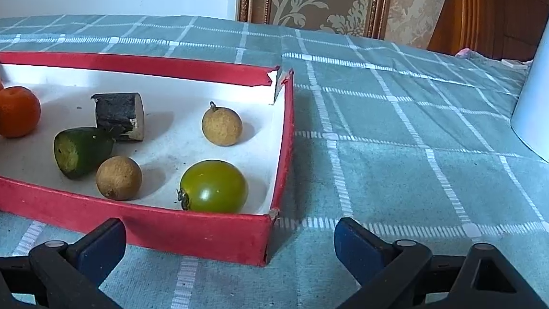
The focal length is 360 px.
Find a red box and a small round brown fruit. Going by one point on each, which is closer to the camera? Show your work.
Red box: pixel (9, 186), depth ≈ 16.2 cm
Small round brown fruit: pixel (118, 177), depth ≈ 19.2 cm
Compare the depths: 16.2 < 19.2
Answer: red box
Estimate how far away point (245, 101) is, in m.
0.32
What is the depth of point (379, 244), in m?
0.10
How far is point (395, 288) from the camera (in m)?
0.07
